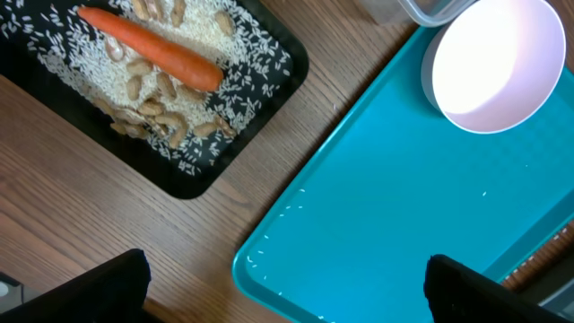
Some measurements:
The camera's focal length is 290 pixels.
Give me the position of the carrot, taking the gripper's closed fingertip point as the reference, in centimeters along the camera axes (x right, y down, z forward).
(-9.2, -12.1, 16.1)
